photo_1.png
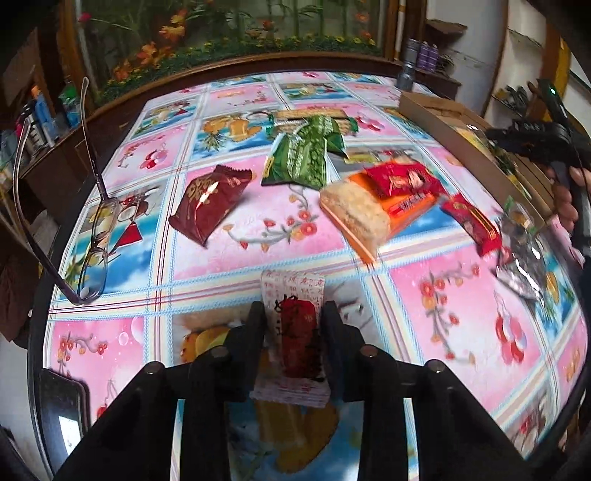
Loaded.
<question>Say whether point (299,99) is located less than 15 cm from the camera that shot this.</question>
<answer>nope</answer>
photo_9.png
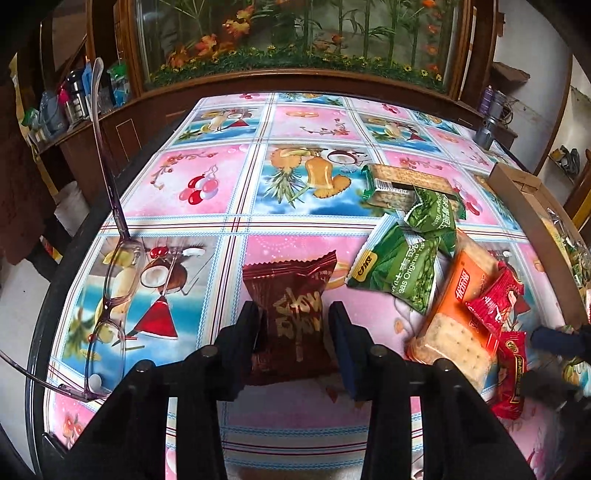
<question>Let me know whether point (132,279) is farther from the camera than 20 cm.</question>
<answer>nope</answer>
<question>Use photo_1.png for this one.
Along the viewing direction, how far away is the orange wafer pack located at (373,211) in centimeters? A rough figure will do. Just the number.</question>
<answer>15</answer>
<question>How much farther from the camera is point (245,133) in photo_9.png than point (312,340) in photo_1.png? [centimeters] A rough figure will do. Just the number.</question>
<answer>18</answer>
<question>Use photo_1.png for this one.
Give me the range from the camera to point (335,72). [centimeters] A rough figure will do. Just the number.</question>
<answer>45</answer>
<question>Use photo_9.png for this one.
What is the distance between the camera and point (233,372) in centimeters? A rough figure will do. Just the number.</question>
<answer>7</answer>
